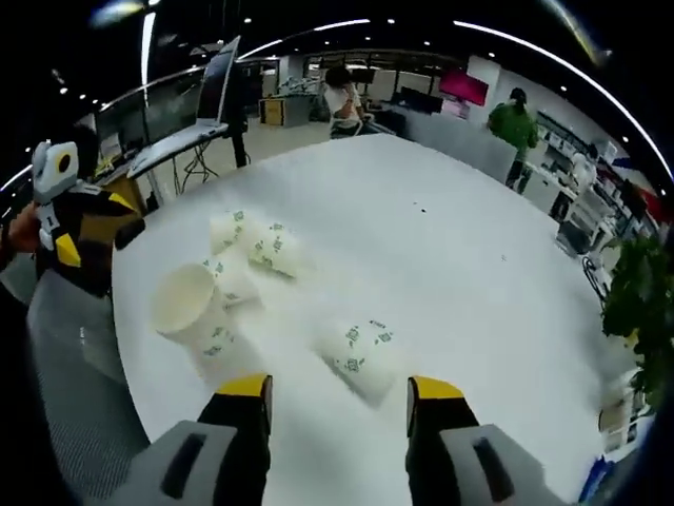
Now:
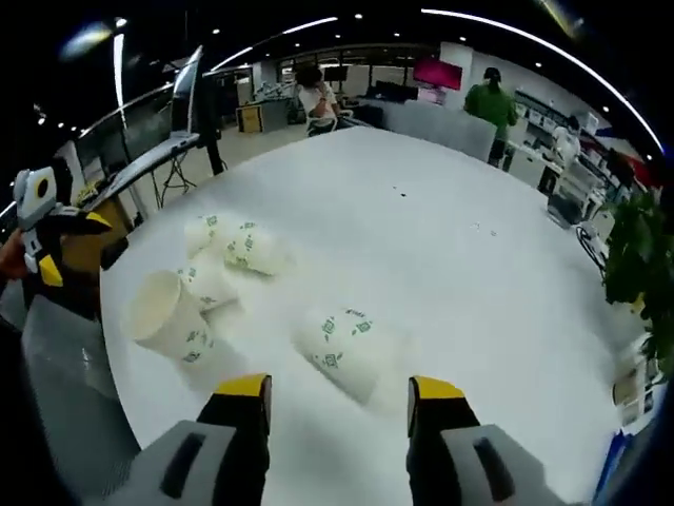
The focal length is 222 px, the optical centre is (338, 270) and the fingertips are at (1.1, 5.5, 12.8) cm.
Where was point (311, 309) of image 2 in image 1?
[333, 315]
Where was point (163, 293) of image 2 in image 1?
[193, 289]
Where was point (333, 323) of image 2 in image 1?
[357, 331]
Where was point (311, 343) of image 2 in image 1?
[333, 347]
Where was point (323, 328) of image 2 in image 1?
[348, 335]
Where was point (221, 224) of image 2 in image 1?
[248, 220]
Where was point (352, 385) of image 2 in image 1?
[368, 389]
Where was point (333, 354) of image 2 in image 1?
[355, 360]
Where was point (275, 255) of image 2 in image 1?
[301, 259]
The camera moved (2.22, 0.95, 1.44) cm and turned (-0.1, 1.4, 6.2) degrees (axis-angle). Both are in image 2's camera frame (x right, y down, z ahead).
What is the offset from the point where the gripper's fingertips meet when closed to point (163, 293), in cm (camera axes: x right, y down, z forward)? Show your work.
Same point in image 1: (193, 289)
Lens distortion: too large to triangulate
Depth ~ 14.3 cm
Right of the camera ~ -14.7 cm
Down from the camera ~ 2.0 cm
Offset = (right, down, depth) - fingertips = (-14.7, 2.0, 14.3) - (1.1, 5.5, 12.8) = (-15.8, -3.5, 1.5) cm
Between the fingers? no
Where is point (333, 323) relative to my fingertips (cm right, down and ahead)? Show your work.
Same point in image 1: (357, 331)
Lens distortion: small
Corrected for the turn = (357, 331) rotated by (0.1, -1.4, -6.2) degrees = (358, 328)
Disparity in x = 358 - 333 = 25 px
Pixels from centre = 358 - 338 = 20 px
Depth = (focal length * move right - pixels from centre * move ahead) / disparity = (222 * 2.22 - 20 * 1.44) / 25 = (492.84 - 28.8) / 25 = 464.04 / 25 = 18.6 cm
Right of the camera = (x - centre x) * depth / focal length = (333 - 338) * 18.6 / 222 = -0.4 cm
Down from the camera = (y - centre y) * depth / focal length = (323 - 270) * 18.6 / 222 = 4.4 cm
Offset = (right, down, depth) - fingertips = (-0.4, 4.4, 18.6) - (1.1, 5.5, 12.8) = (-1.5, -1.1, 5.8) cm
Between the fingers? no
